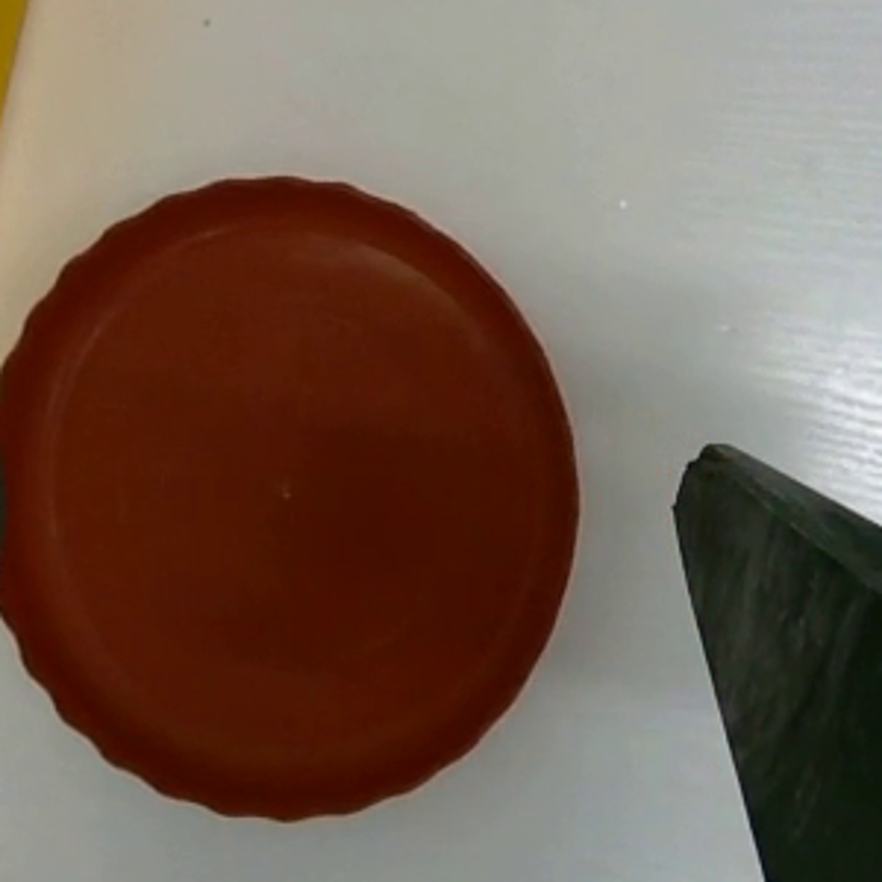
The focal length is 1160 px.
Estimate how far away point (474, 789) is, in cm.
30.7
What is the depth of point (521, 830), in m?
0.303
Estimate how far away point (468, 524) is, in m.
0.312
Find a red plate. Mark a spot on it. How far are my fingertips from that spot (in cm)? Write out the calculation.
Where the fingertips would meet: at (337, 470), depth ≈ 14.9 cm
Red plate: at (280, 495), depth ≈ 32.8 cm
Ahead = object depth − fingertip depth = 32.8 − 14.9 = 17.9 cm
Right of the fingertips ≈ -2.0 cm
Down from the fingertips ≈ 3.3 cm
Distance = √(ahead² + right² + down²) = √(17.9² + (-2.0)² + 3.3²) = 18.3 cm
